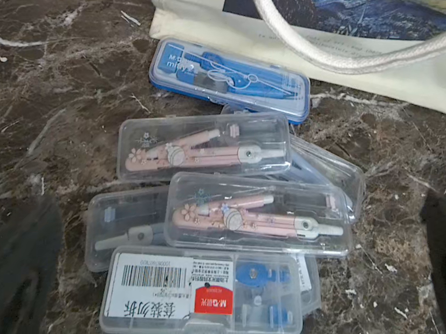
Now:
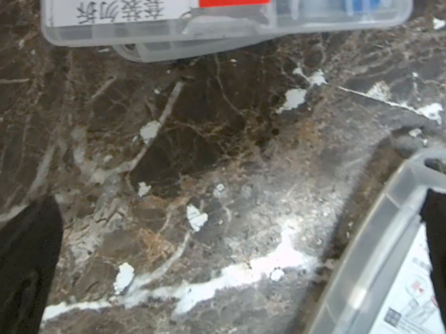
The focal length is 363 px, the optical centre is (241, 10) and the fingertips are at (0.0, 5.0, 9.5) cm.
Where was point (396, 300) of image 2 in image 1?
out of view
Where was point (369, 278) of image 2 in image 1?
out of view
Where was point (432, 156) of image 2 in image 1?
out of view
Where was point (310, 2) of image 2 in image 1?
[252, 316]
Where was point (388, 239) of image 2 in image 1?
out of view
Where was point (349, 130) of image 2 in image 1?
out of view
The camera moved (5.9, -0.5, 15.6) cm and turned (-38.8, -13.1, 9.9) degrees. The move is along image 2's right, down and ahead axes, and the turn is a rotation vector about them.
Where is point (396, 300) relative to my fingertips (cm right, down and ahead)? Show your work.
Same point in image 1: out of view, so can't triangulate
Estimated depth ~ 13.2 cm
Right of the camera ~ 5.6 cm
Down from the camera ~ 9.9 cm
Offset = (right, down, depth) - fingertips = (5.6, 9.9, 13.2) - (0.0, 5.0, 9.5) = (5.6, 4.9, 3.7) cm
Would closing now pinch that exact spot? no
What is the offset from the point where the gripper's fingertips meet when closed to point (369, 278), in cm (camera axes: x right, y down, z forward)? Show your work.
Same point in image 1: out of view, so can't triangulate
Estimated depth ~ 13.4 cm
Right of the camera ~ 4.7 cm
Down from the camera ~ 9.3 cm
Offset = (right, down, depth) - fingertips = (4.7, 9.3, 13.4) - (0.0, 5.0, 9.5) = (4.7, 4.3, 3.9) cm
Would closing now pinch that exact spot? no
